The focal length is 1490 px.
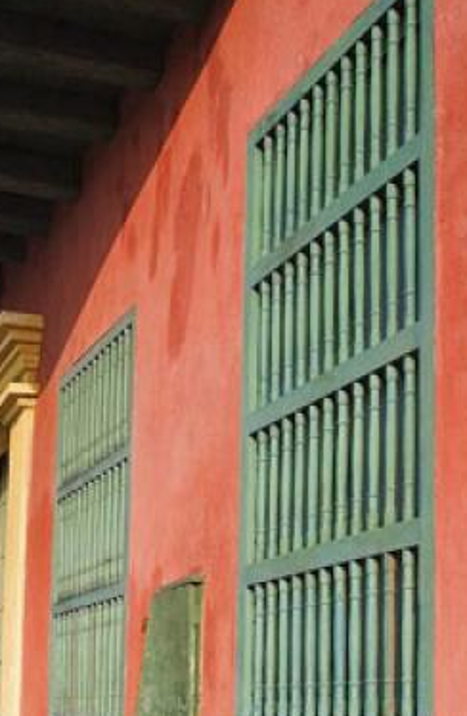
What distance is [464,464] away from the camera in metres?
4.48

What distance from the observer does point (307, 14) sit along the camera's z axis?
6.08 m

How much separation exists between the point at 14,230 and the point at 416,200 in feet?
19.4

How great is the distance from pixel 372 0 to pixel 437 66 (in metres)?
0.69

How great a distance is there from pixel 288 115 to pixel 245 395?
1.15m

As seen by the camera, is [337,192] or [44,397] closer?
[337,192]

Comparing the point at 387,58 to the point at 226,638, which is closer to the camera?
the point at 387,58

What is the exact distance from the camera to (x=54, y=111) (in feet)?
28.1

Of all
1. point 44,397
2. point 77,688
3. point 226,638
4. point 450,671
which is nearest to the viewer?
point 450,671

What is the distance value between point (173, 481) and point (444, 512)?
9.42 ft

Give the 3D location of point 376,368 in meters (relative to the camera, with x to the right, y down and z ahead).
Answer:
(0.48, 0.04, 5.11)

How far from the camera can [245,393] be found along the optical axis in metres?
6.24

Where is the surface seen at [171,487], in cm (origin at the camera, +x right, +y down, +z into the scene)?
(-30, 63, 729)

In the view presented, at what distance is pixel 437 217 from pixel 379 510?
994 millimetres

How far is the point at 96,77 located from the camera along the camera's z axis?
26.1 ft

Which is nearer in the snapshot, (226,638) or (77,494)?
(226,638)

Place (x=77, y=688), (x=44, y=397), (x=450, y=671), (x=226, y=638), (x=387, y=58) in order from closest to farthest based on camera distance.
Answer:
1. (x=450, y=671)
2. (x=387, y=58)
3. (x=226, y=638)
4. (x=77, y=688)
5. (x=44, y=397)

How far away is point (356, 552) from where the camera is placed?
5.12 meters

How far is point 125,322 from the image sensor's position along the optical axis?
27.2ft

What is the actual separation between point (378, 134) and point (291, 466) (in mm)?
1323

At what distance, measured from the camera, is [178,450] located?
7.21 meters

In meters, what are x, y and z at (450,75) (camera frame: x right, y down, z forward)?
(0.68, -0.88, 4.80)

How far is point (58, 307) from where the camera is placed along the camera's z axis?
10.0 meters
